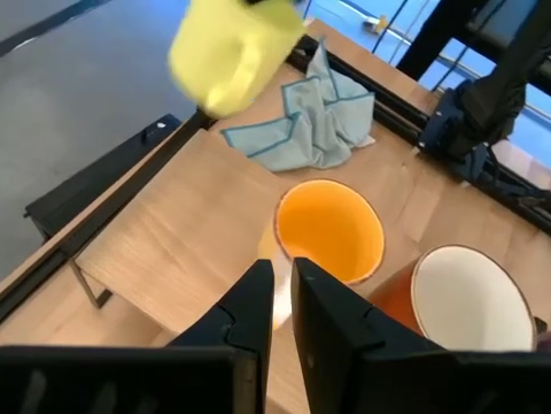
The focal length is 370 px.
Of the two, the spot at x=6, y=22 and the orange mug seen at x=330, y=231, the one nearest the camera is the orange mug seen at x=330, y=231.
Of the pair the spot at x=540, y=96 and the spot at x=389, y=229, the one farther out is the spot at x=540, y=96.
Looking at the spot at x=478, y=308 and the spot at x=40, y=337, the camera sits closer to the spot at x=478, y=308.
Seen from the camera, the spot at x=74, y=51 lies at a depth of 1705 millimetres.
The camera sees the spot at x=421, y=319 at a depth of 246 millimetres.
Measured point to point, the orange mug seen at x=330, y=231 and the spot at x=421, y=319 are 99 millimetres apart.
